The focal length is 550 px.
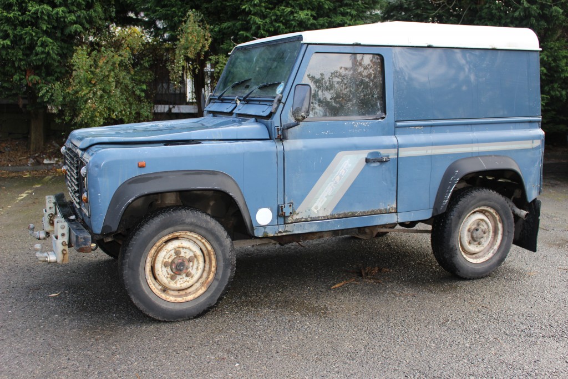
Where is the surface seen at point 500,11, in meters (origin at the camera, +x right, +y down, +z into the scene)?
(4.00, -3.27, 10.16)

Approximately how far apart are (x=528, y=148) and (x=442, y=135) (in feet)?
3.21

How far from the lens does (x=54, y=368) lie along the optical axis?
140 inches

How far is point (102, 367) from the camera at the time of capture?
11.7 feet

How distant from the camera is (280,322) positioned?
4281 mm

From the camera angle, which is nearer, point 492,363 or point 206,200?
point 492,363

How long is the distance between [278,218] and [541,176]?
2761mm

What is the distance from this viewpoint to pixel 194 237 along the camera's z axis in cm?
423

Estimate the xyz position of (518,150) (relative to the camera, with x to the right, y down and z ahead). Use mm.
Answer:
(2204, -367, 5164)

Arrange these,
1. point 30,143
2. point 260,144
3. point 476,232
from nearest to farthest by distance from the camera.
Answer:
point 260,144 → point 476,232 → point 30,143

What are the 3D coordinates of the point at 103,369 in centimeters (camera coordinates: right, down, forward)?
(-116, 116, 355)

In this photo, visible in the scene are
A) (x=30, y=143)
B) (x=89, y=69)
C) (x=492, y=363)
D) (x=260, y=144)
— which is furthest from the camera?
(x=30, y=143)

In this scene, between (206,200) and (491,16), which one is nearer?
(206,200)

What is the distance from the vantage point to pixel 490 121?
5098mm

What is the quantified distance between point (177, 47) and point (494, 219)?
6.79 metres

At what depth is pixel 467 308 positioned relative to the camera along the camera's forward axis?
4547mm

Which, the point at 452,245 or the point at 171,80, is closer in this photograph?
the point at 452,245

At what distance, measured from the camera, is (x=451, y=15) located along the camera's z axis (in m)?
11.1

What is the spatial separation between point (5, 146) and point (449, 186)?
33.4 ft

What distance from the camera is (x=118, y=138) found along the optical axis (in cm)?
411

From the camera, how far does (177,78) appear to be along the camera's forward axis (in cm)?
1038

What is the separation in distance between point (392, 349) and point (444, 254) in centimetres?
150

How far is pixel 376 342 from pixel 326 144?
159cm
